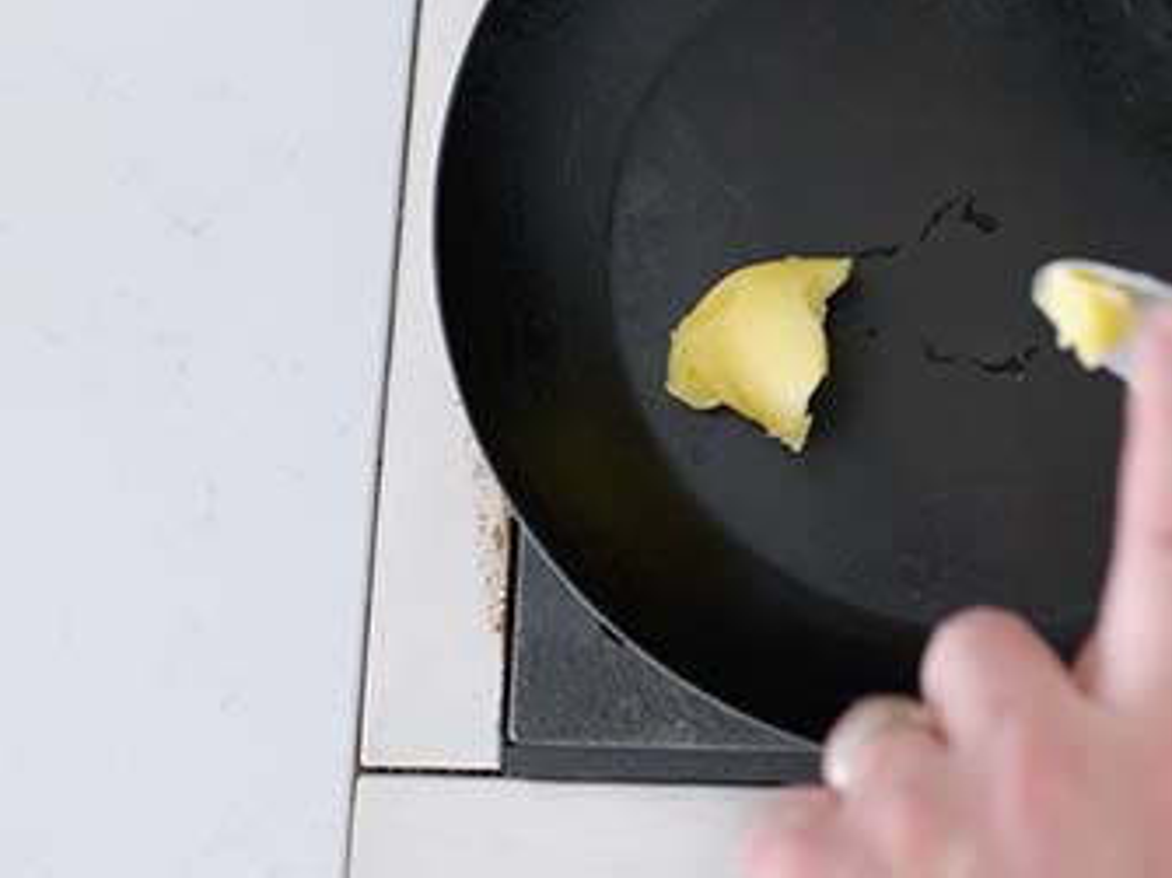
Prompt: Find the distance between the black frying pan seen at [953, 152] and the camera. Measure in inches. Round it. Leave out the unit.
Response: 31

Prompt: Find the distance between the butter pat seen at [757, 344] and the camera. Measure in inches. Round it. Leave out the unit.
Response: 30

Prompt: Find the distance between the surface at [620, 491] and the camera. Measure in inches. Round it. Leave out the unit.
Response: 30

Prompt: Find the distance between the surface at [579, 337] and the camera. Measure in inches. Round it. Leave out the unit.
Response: 30

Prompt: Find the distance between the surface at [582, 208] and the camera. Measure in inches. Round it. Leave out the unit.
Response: 31

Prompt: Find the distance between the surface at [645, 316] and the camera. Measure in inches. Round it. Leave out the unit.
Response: 31

